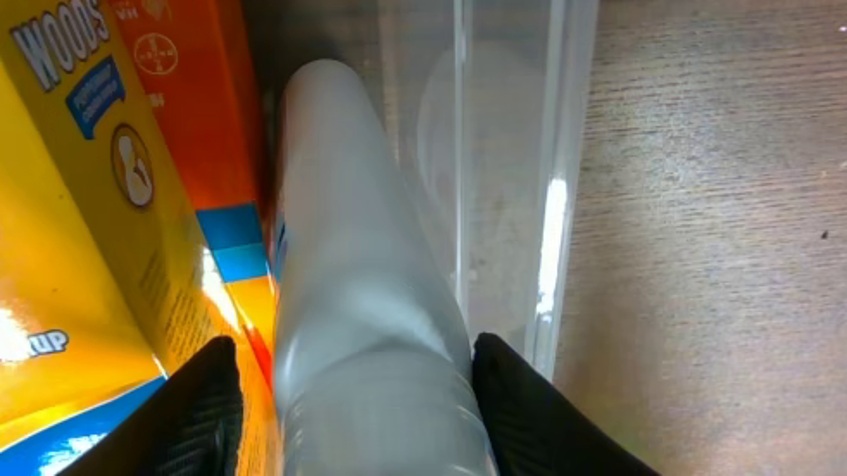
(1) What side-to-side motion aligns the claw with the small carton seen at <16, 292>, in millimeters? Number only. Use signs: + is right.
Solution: -54
